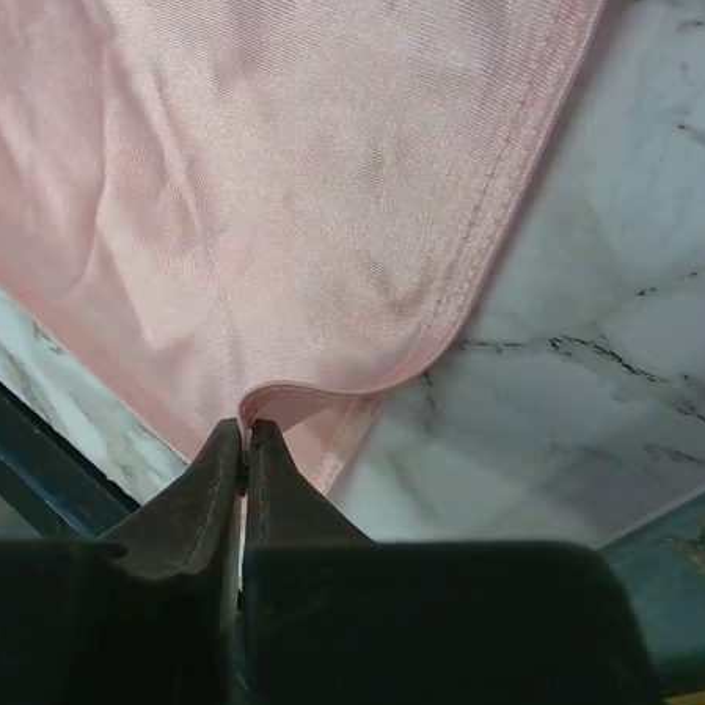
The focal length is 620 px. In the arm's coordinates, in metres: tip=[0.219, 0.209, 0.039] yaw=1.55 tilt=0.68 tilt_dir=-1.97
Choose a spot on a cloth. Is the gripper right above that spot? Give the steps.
Cloth: at (244, 184)
Spot straight below the gripper: (286, 400)
Gap right in the picture: about -0.019 m
Gap up in the picture: about 0.051 m
Picture right, in the arm's axes = (cos(yaw), sin(yaw)) = (cos(1.55), sin(1.55)) = (0.021, 1.000)
Picture up, in the arm's axes = (-sin(yaw), cos(yaw)) = (-1.000, 0.021)
Move = gap right * picture right + gap up * picture up = -0.019 * (0.021, 1.000) + 0.051 * (-1.000, 0.021) = (-0.051, -0.018) m
Goal = tip + move = (0.219, 0.209) + (-0.051, -0.018) = (0.168, 0.191) m
Length of the move = sqrt((-0.051)^2 + (-0.018)^2) = 0.054 m
Lined up (within 0.02 m)? 0.054 >= 0.02, so no
